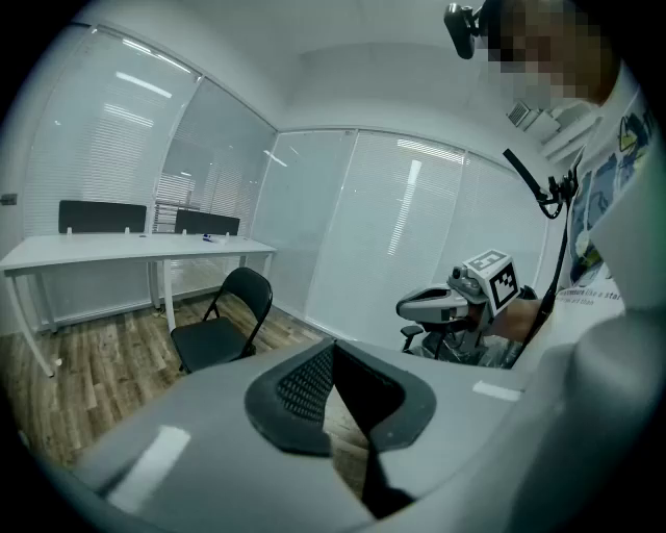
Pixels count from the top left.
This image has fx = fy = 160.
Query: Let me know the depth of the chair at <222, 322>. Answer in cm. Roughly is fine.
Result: It's 89 cm away.
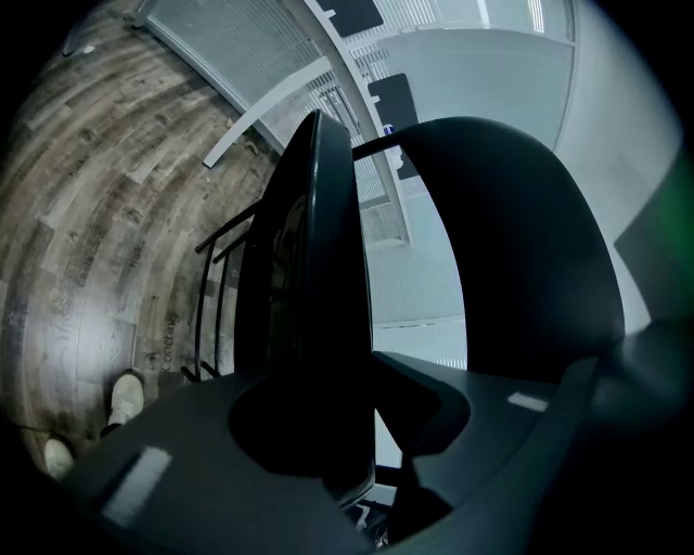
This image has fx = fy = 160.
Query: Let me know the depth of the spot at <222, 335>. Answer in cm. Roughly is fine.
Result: It's 58 cm away.
